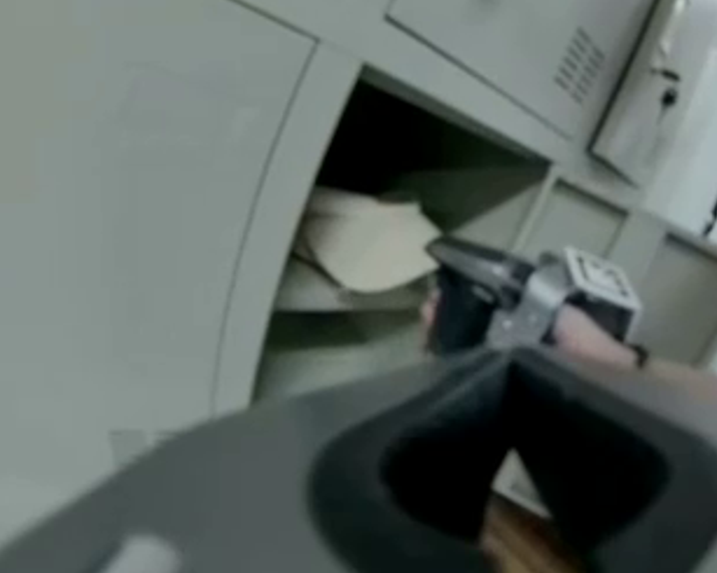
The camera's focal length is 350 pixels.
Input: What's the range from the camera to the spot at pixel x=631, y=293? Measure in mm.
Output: 239 millimetres, roughly.
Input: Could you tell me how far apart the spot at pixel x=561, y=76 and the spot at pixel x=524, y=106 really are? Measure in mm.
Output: ~55 millimetres
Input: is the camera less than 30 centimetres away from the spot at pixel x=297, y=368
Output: No
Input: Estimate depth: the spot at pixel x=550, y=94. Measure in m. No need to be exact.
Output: Approximately 0.25 metres.
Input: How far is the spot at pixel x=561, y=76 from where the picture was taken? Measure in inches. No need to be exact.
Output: About 10 inches.
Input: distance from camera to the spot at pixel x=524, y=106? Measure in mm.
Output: Approximately 252 millimetres.
